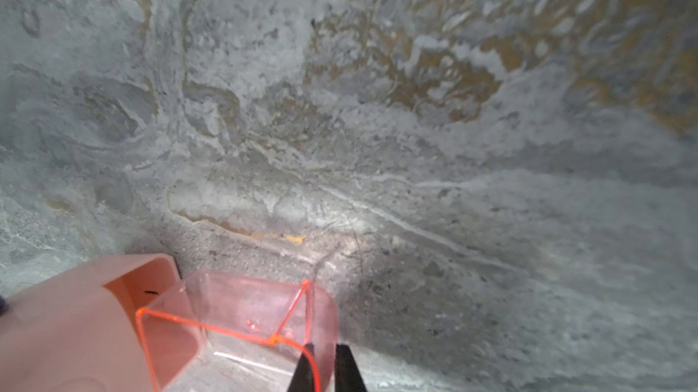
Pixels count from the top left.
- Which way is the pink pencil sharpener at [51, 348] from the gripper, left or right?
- left
